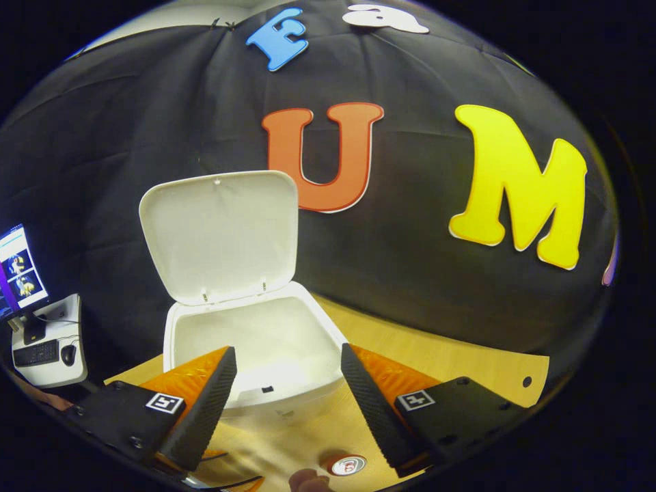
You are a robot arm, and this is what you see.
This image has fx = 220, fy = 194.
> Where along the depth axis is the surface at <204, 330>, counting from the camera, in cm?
approx. 27 cm
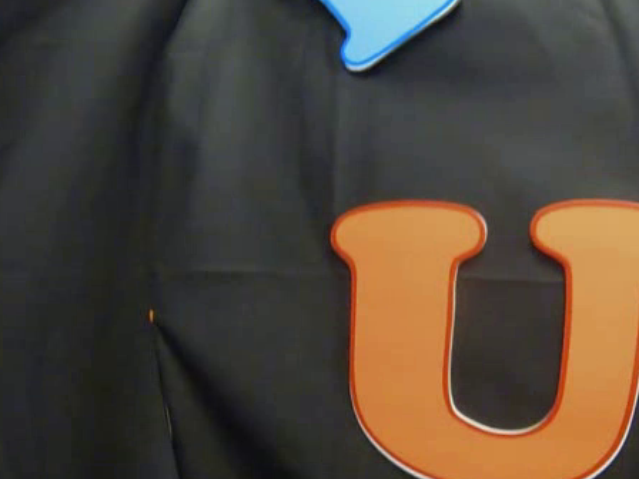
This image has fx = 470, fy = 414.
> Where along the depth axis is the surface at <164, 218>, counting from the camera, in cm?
approx. 55 cm
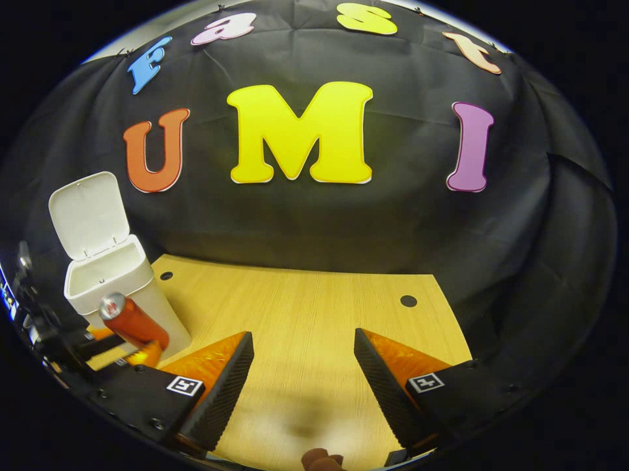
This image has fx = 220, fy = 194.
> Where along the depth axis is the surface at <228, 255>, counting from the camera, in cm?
approx. 67 cm
